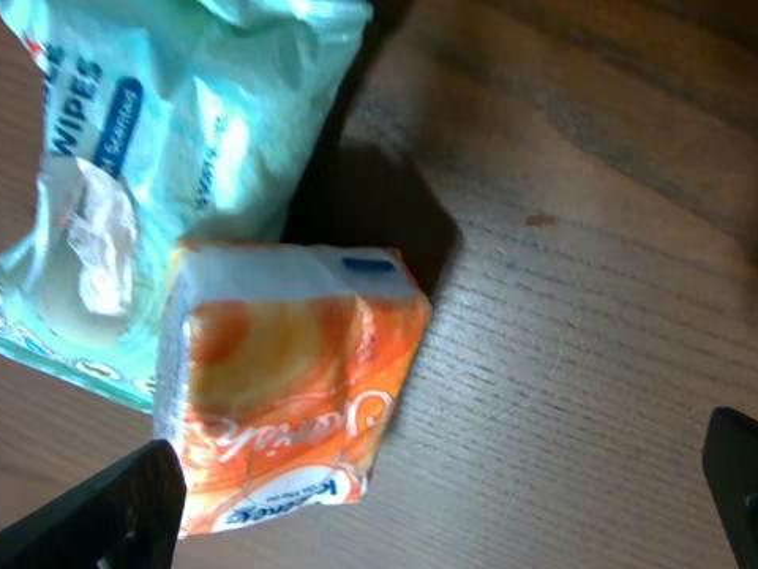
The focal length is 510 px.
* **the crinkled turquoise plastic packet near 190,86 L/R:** Left
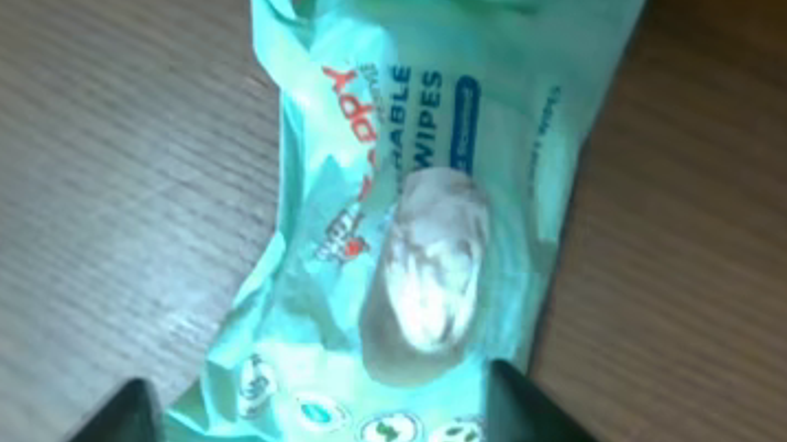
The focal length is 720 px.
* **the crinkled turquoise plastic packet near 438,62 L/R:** Right
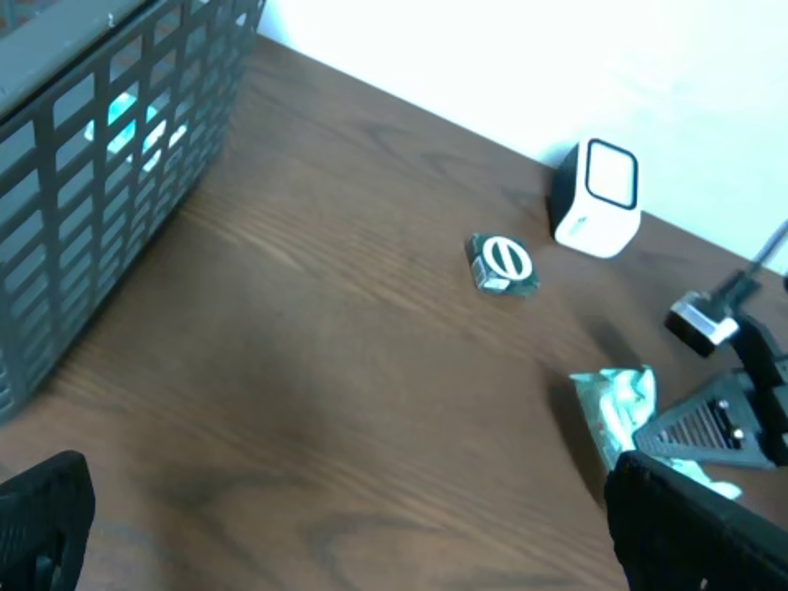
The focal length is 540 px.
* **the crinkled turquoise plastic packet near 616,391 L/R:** Right
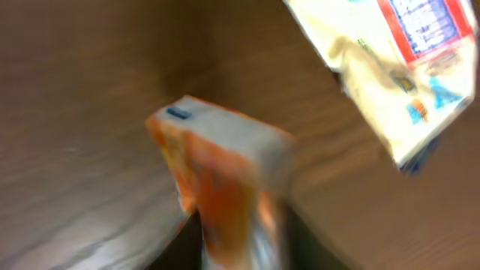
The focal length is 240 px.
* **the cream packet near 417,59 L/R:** Right
